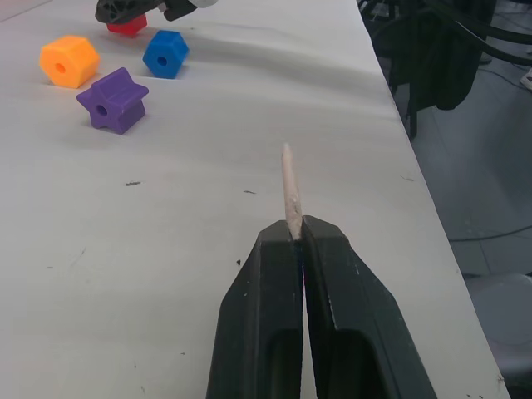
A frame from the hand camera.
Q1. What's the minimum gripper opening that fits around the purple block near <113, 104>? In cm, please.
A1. It's about 3.8 cm across.

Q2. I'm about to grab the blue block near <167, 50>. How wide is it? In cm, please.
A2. Around 2.8 cm across.

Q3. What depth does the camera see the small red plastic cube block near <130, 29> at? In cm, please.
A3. Roughly 30.9 cm from the viewpoint.

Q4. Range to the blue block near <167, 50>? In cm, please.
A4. 25.0 cm.

